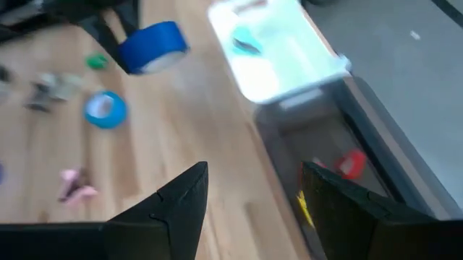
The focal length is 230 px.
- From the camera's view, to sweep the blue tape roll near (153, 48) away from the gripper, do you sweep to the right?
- no
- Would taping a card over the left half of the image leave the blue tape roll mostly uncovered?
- no
